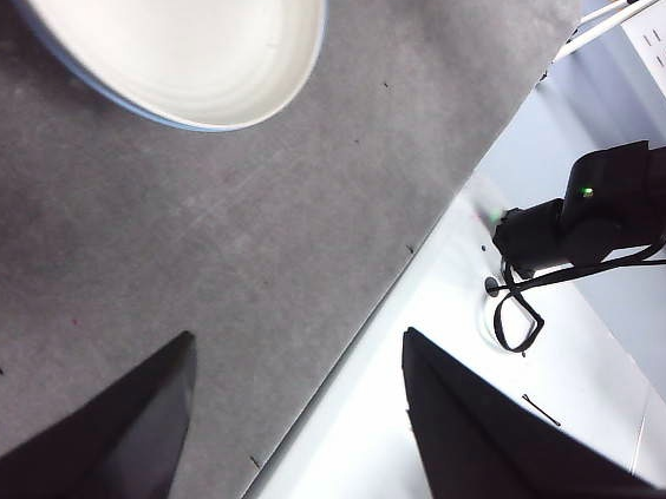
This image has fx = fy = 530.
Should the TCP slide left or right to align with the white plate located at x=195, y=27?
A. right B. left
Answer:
B.
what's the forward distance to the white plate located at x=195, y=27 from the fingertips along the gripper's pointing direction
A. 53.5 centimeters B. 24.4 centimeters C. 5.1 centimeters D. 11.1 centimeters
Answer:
B.
